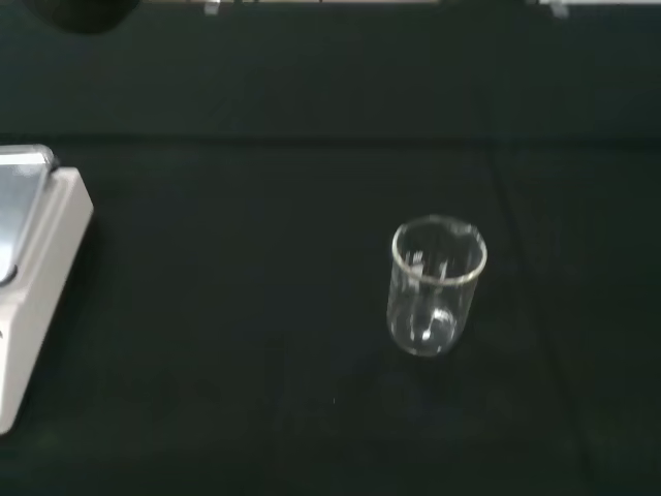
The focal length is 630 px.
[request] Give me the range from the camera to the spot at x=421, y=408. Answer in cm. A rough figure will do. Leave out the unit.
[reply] 47
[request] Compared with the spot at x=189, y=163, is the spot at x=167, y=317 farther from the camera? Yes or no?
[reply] no
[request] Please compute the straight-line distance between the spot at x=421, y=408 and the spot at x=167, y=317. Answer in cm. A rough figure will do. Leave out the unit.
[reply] 22
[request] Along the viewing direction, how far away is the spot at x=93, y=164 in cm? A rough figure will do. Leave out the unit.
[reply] 65
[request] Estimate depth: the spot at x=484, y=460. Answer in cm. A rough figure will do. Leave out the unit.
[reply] 45
